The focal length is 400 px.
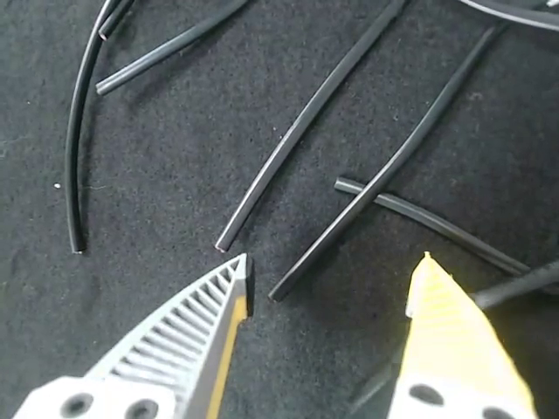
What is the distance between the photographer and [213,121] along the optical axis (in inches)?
5.88

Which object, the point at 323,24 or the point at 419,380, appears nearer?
the point at 419,380

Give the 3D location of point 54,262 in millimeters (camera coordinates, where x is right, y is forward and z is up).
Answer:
(-89, 164, -24)

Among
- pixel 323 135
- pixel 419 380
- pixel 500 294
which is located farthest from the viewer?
pixel 323 135

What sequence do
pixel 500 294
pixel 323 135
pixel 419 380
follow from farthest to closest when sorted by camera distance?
1. pixel 323 135
2. pixel 500 294
3. pixel 419 380

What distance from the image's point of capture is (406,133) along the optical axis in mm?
130

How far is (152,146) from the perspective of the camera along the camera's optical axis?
0.156m

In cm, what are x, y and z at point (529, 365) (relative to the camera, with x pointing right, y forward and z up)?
(7.6, 11.6, -4.7)

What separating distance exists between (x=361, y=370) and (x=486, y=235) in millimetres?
58

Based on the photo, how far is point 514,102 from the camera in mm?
122

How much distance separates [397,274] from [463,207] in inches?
1.14

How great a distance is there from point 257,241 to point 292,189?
2.2 centimetres

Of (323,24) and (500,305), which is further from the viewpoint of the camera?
(323,24)

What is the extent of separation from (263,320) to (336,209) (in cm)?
4.6

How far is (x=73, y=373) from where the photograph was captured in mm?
158

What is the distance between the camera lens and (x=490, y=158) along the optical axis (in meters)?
0.123

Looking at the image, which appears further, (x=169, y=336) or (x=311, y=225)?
(x=311, y=225)

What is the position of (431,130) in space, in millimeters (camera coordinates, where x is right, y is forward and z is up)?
(52, 128, 24)

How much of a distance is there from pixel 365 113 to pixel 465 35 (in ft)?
0.127

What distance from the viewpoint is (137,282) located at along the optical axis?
0.153 m

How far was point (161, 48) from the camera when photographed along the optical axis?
0.156 metres

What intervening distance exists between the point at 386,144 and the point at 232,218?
0.193 feet

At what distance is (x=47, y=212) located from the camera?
16.7 cm
